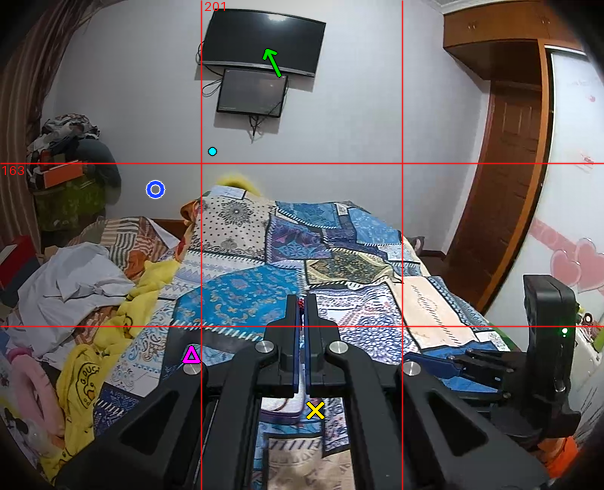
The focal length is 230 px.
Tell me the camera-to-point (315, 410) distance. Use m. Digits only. 0.228
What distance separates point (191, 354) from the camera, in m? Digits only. 0.260
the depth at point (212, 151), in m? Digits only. 1.321
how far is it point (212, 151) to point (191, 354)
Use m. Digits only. 1.357
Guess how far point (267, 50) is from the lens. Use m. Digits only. 1.017
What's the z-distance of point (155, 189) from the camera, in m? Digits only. 1.326
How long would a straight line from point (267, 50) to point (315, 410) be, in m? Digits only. 1.583
